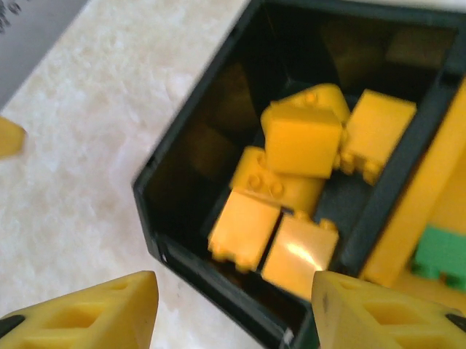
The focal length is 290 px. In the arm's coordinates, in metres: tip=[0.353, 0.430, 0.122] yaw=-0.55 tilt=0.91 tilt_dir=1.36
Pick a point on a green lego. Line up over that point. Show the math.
Green lego: at (440, 254)
Going straight down, the gripper lands at: (285, 288)
Error right in the picture: about 0.075 m
Error up in the picture: about 0.013 m
Picture right, in the arm's axes = (cos(yaw), sin(yaw)) = (cos(-0.55), sin(-0.55)) = (0.853, -0.523)
Picture up, in the arm's axes = (-sin(yaw), cos(yaw)) = (0.523, 0.853)
Move = error right * picture right + error up * picture up = 0.075 * (0.853, -0.523) + 0.013 * (0.523, 0.853) = (0.071, -0.028) m
Target = tip + move = (0.353, 0.430) + (0.071, -0.028) = (0.424, 0.402) m
Length of the move = sqrt(0.071^2 + (-0.028)^2) = 0.076 m
Already lined up (within 0.02 m)? 0.076 >= 0.02, so no
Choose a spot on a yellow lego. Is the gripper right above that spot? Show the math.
Yellow lego: at (381, 118)
Going straight down, the gripper lands at: (285, 288)
Error right in the picture: about 0.064 m
Error up in the picture: about 0.091 m
Picture right, in the arm's axes = (cos(yaw), sin(yaw)) = (cos(-0.55), sin(-0.55)) = (0.853, -0.523)
Picture up, in the arm's axes = (-sin(yaw), cos(yaw)) = (0.523, 0.853)
Move = error right * picture right + error up * picture up = 0.064 * (0.853, -0.523) + 0.091 * (0.523, 0.853) = (0.102, 0.044) m
Target = tip + move = (0.353, 0.430) + (0.102, 0.044) = (0.455, 0.474) m
Length of the move = sqrt(0.102^2 + 0.044^2) = 0.111 m
Lined up (within 0.02 m)? 0.111 >= 0.02, so no
